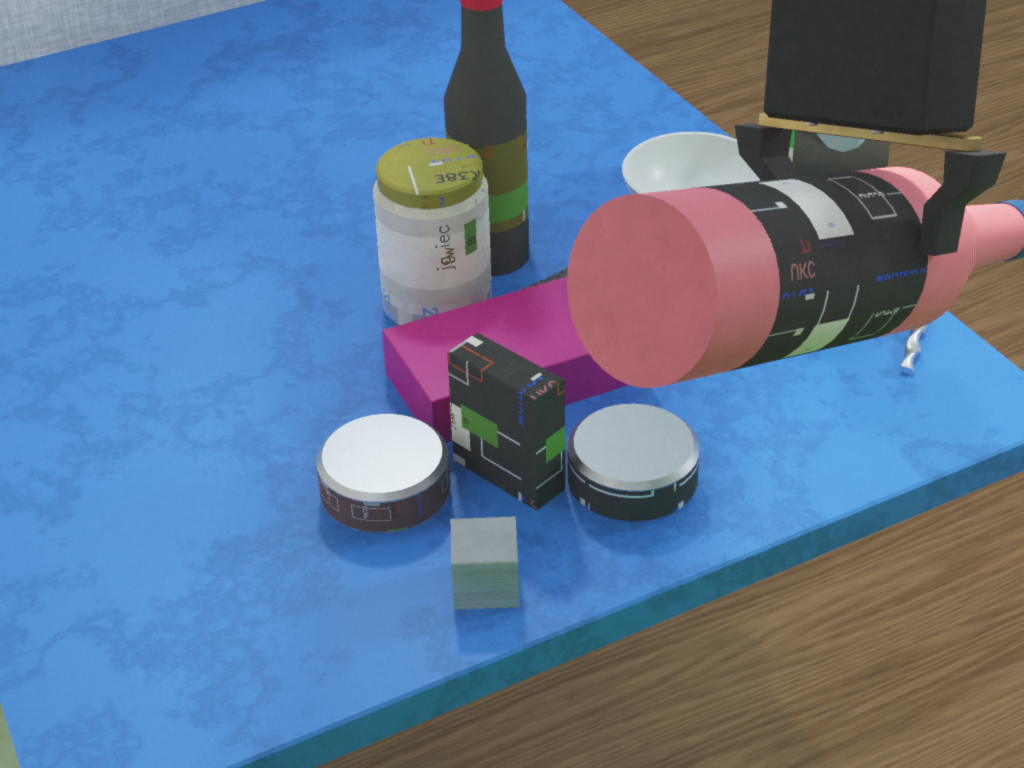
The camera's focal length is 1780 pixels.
the box located at (507, 420) depth (from camera)	111.7 centimeters
distance from camera to the block located at (484, 563)	105.3 centimeters
the bottle located at (768, 270) range from camera	68.9 centimeters
